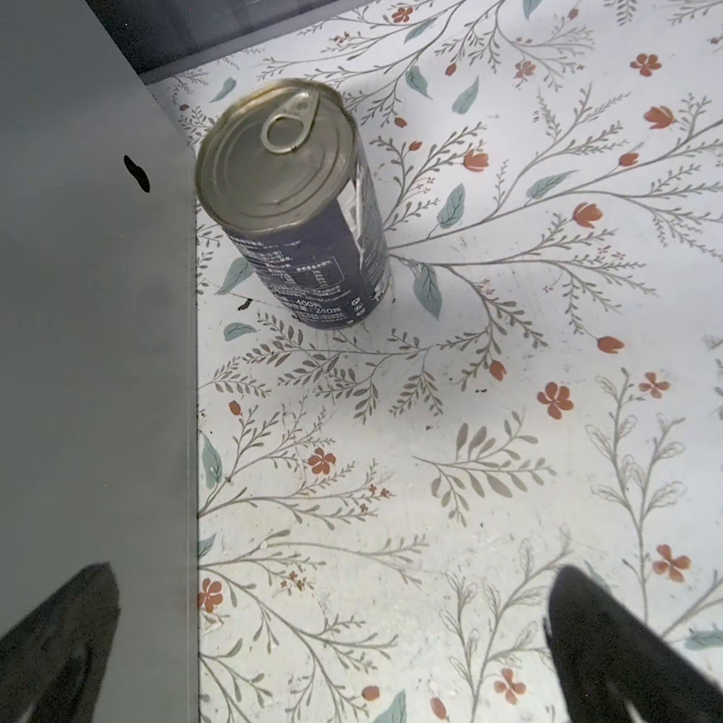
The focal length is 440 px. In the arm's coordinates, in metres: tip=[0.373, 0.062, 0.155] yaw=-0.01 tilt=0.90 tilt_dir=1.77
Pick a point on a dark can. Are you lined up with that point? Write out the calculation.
Dark can: pixel (286, 194)
Spot straight below the gripper: (399, 563)
Offset right in the picture ≈ -0.026 m
Offset up in the picture ≈ 0.134 m
Picture right, in the arm's axes = (cos(yaw), sin(yaw)) = (cos(-0.01), sin(-0.01)) = (1.000, -0.010)
Picture up, in the arm's axes = (-sin(yaw), cos(yaw)) = (0.010, 1.000)
Move = offset right × picture right + offset up × picture up = -0.026 × (1.000, -0.010) + 0.134 × (0.010, 1.000) = (-0.025, 0.134) m
Goal = tip + move = (0.373, 0.062) + (-0.025, 0.134) = (0.348, 0.196) m
Distance to move = √((-0.025)² + 0.134²) = 0.136 m
Lined up (within 0.02 m)? 0.136 ≥ 0.02, so no
